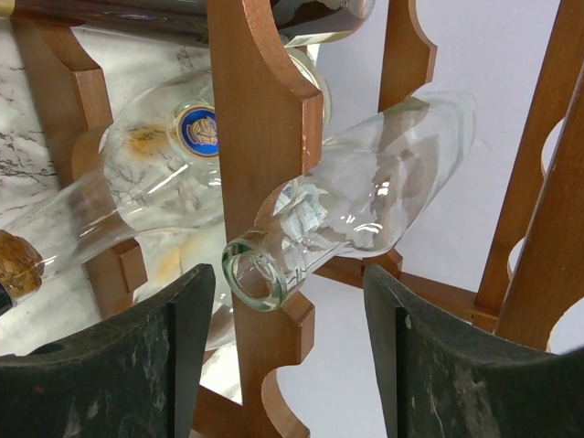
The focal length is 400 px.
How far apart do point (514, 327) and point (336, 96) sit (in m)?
0.397

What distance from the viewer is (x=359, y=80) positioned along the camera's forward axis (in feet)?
1.519

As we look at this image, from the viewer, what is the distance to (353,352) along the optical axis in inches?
19.66

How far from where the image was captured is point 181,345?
10.6cm

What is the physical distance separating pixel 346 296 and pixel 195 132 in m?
0.356

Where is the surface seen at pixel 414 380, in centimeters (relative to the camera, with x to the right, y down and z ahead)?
(2.5, 3.3, 8.0)

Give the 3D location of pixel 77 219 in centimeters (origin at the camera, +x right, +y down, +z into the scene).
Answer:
(-9.7, 0.0, 18.2)

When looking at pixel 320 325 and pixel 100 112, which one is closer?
pixel 100 112

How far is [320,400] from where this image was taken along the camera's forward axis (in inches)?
20.44

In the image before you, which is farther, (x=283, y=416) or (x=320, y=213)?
(x=283, y=416)

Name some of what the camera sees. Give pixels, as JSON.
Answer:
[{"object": "dark bottle", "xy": [143, 14]}, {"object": "clear open-mouthed bottle", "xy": [354, 197]}]

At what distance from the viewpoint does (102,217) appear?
0.199 metres

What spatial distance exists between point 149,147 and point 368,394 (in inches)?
15.73

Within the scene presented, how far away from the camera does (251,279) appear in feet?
0.467

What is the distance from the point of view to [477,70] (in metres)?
0.433

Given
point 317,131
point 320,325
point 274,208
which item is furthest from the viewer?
point 320,325

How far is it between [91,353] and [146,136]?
0.687ft

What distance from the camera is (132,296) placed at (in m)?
0.250
